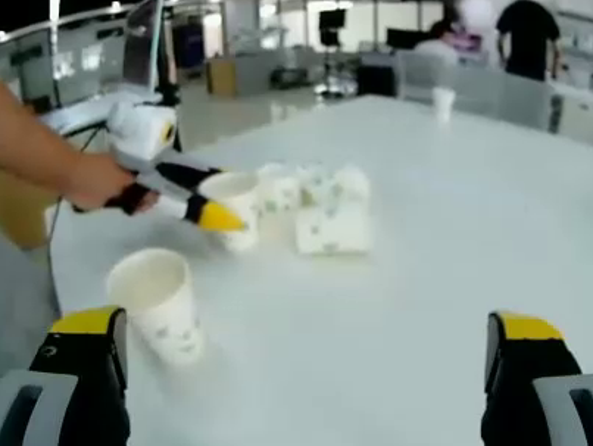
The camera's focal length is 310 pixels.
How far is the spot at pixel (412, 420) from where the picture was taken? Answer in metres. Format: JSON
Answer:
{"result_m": 0.197}
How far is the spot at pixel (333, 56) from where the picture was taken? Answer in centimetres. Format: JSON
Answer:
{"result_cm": 518.0}
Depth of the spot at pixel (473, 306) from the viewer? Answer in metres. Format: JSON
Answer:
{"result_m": 0.284}
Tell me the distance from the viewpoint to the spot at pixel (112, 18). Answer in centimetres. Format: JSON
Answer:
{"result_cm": 426.2}
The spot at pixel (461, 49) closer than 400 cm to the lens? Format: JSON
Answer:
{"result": true}
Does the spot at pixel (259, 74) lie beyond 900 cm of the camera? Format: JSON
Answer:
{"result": false}
